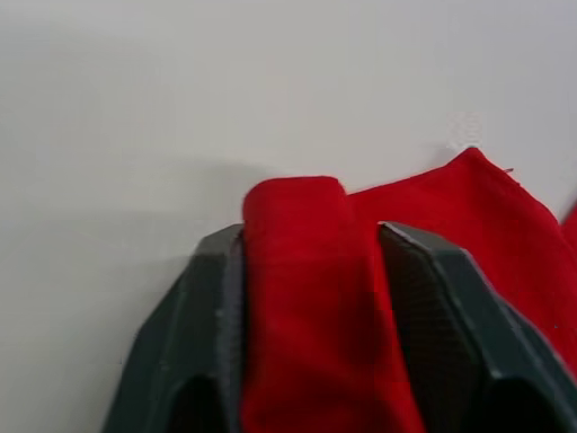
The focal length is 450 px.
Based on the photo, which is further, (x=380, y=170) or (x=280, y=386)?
(x=380, y=170)

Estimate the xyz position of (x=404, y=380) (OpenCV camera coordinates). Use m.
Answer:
(0.020, 0.029, 0.079)

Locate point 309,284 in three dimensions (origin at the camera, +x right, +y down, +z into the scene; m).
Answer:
(0.004, 0.013, 0.084)

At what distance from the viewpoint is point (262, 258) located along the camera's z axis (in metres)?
0.085

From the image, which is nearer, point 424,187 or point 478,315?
point 478,315

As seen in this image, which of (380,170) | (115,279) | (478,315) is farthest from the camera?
(380,170)

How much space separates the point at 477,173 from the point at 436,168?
0.040 feet

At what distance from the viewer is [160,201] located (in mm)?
104

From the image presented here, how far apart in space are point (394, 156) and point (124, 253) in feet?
0.272

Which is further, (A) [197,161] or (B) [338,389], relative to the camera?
(A) [197,161]

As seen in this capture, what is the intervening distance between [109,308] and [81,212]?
24 mm

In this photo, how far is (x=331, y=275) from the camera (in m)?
0.086

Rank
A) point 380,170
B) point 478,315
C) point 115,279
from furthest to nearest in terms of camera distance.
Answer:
point 380,170, point 115,279, point 478,315

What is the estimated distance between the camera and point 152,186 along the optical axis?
0.106 m

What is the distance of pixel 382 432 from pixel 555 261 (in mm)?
81

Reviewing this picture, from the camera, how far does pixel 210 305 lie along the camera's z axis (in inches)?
2.57

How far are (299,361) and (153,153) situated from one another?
0.063 meters

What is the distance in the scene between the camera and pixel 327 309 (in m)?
0.083

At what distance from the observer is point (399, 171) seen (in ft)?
0.437

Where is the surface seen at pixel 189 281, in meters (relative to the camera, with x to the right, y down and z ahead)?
(-0.015, 0.010, 0.068)

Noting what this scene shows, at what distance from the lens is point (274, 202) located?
102 mm

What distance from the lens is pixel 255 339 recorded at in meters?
0.075

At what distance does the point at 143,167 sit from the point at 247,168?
0.026 m
